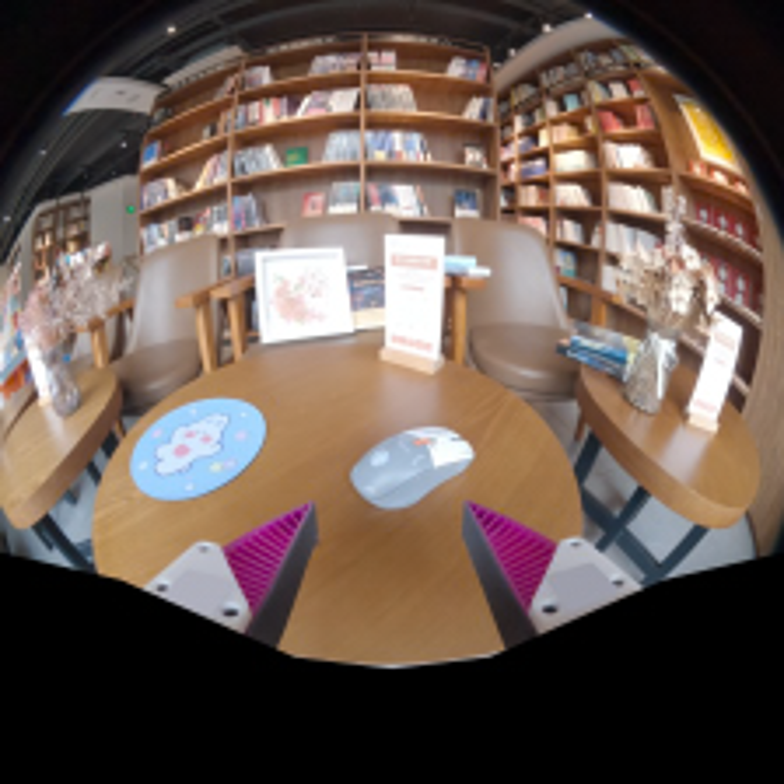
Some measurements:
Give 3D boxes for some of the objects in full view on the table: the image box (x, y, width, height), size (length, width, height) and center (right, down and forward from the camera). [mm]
grey computer mouse: [350, 427, 122, 81], [117, 52, 40], [22, 71, 287] mm

